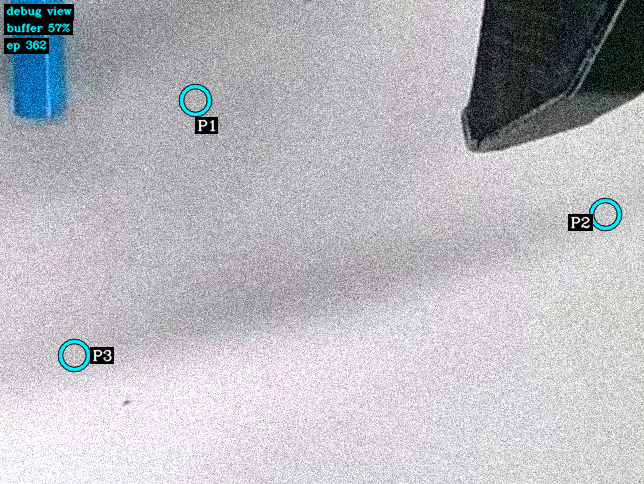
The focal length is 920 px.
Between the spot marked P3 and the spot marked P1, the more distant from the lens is the spot marked P3.
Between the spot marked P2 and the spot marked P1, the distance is 3.7 in.
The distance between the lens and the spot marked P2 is 7.9 in.
